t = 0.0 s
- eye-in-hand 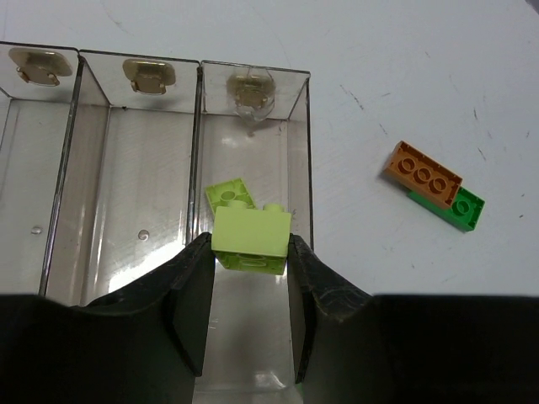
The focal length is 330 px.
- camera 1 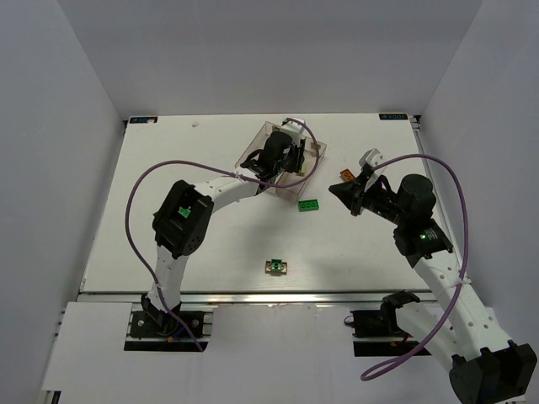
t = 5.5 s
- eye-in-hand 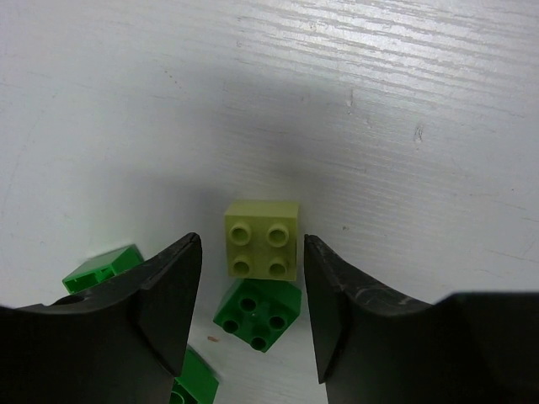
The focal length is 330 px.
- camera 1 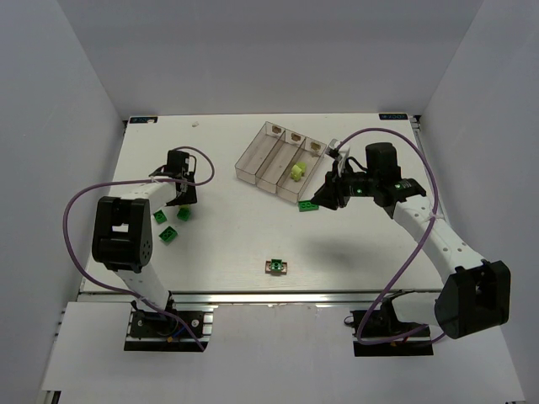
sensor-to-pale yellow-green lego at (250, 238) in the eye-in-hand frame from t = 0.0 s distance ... 13.5cm
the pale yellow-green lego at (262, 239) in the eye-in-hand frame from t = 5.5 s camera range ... 14.0cm
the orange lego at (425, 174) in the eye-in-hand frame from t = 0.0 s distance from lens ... 29.0cm
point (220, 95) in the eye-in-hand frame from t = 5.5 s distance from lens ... 14.4cm
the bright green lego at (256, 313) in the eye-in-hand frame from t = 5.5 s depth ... 15.5cm
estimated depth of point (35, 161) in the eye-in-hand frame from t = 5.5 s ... 16.7cm
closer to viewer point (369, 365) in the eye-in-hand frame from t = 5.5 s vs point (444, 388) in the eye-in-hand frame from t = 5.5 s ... Point (444, 388) in the eye-in-hand frame from t = 5.5 s
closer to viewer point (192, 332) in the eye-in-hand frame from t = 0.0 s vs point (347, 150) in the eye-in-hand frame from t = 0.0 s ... Point (192, 332) in the eye-in-hand frame from t = 0.0 s
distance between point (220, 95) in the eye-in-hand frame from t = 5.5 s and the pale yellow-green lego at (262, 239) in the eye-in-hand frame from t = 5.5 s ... 6.5cm
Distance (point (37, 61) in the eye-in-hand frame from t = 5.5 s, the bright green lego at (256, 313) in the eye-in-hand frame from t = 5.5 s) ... 15.4cm
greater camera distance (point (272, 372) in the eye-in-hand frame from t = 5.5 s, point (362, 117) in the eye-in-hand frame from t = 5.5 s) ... Point (272, 372) in the eye-in-hand frame from t = 5.5 s
